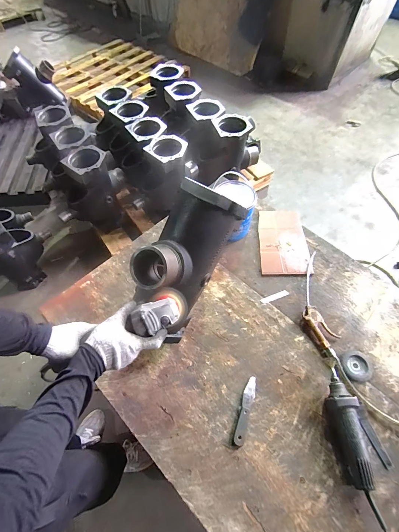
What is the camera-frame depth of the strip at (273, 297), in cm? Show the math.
Opposite edges: (261, 302), (288, 292)
True span parallel to the image plane ≈ 10.1 cm
Span in pixels = sqrt((288 - 261)^2 + (302 - 292)^2) = 29 px
Focal length ≈ 260 px
Distance from the camera = focal length * true span / span in pixels = 260 * 10.1 / 29 = 90.6 cm
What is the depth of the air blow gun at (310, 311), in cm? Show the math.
Opposite edges: (308, 262), (337, 364)
True span parallel to the image plane ≈ 35.2 cm
Span in pixels = sqrt((337 - 308)^2 + (364 - 262)^2) = 106 px
Distance from the camera = focal length * true span / span in pixels = 260 * 35.2 / 106 = 86.3 cm
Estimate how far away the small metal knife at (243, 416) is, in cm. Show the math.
Opposite edges: (253, 376), (235, 447)
True span parallel to the image plane ≈ 20.1 cm
Span in pixels = sqrt((253 - 235)^2 + (447 - 376)^2) = 73 px
Distance from the camera = focal length * true span / span in pixels = 260 * 20.1 / 73 = 71.6 cm
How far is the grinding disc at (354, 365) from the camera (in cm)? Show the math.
Opposite edges: (348, 352), (364, 383)
True span parallel to the image plane ≈ 10.3 cm
Span in pixels = sqrt((364 - 348)^2 + (383 - 352)^2) = 35 px
Distance from the camera = focal length * true span / span in pixels = 260 * 10.3 / 35 = 76.5 cm
